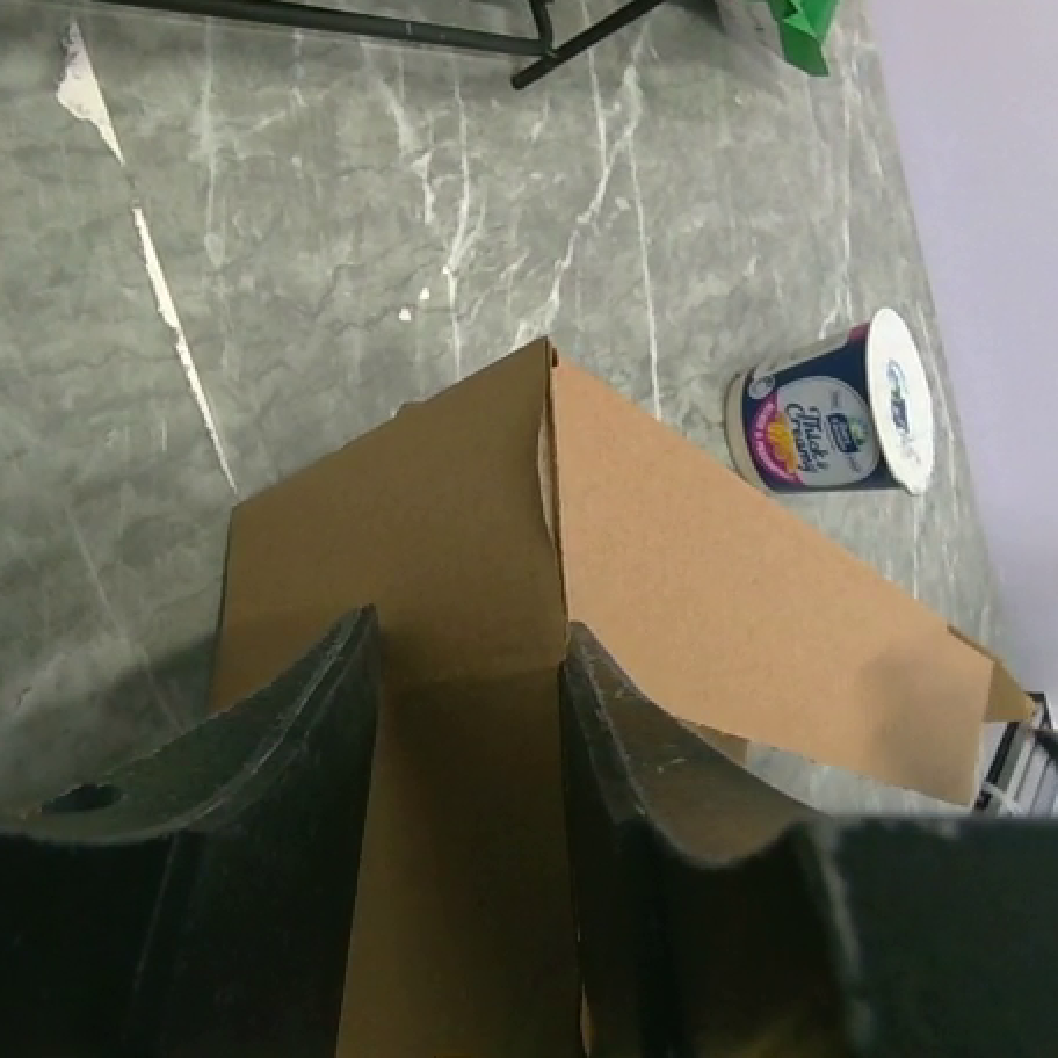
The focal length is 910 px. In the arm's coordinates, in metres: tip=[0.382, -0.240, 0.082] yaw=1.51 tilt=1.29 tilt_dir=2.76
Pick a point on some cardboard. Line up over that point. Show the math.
Cardboard: pixel (518, 502)
Going straight down, the gripper lands at: (466, 638)
Gap right in the picture ≈ -0.005 m (measured in the arm's xy plane; from this camera angle, the point appears right of the landing spot)
Gap up in the picture ≈ 0.020 m
Picture right, in the arm's axes = (cos(yaw), sin(yaw)) = (cos(1.51), sin(1.51)) = (0.061, 0.998)
Picture up, in the arm's axes = (-sin(yaw), cos(yaw)) = (-0.998, 0.061)
Move = gap right · picture right + gap up · picture up = -0.005 · (0.061, 0.998) + 0.020 · (-0.998, 0.061) = (-0.020, -0.004) m
New position = tip + move = (0.382, -0.240) + (-0.020, -0.004) = (0.362, -0.244) m
Distance to move = √((-0.020)² + (-0.004)²) = 0.02040 m
Already lined up (within 0.02 m)? 0.02040 ≥ 0.02, so no
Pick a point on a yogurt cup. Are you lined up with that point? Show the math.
Yogurt cup: pixel (827, 418)
Going straight down, the gripper lands at: (466, 638)
Gap right in the picture ≈ 0.209 m
Gap up in the picture ≈ 0.110 m
Picture right, in the arm's axes = (cos(yaw), sin(yaw)) = (cos(1.51), sin(1.51)) = (0.061, 0.998)
Picture up, in the arm's axes = (-sin(yaw), cos(yaw)) = (-0.998, 0.061)
Move = gap right · picture right + gap up · picture up = 0.209 · (0.061, 0.998) + 0.110 · (-0.998, 0.061) = (-0.097, 0.215) m
New position = tip + move = (0.382, -0.240) + (-0.097, 0.215) = (0.285, -0.025) m
Distance to move = √((-0.097)² + 0.215²) = 0.236 m
Lined up (within 0.02 m)? 0.236 ≥ 0.02, so no
